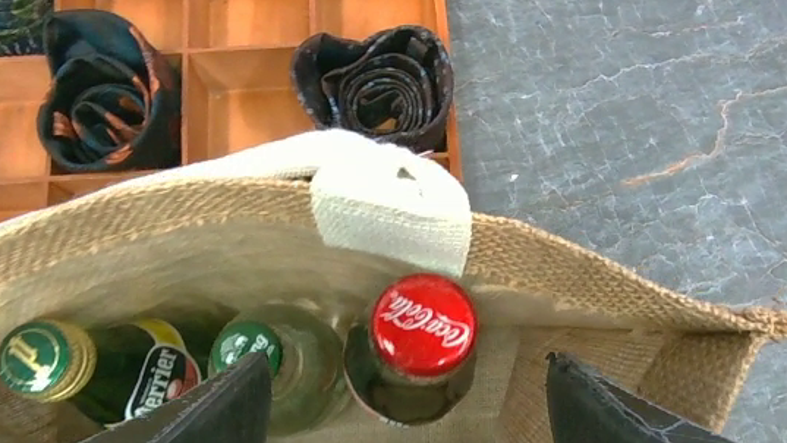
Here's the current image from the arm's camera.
Measured from the camera, the Coca-Cola bottle located at (409, 360) is 14.2cm away.
Of the Perrier bottle located at (116, 371) and the bag located at (321, 216), the one with less distance to the fingertips is the bag.
With respect to the gripper tips, the lateral displacement of the red cap is 0.4cm to the right.
From the viewpoint of this photo, the red cap is 14.2cm away.
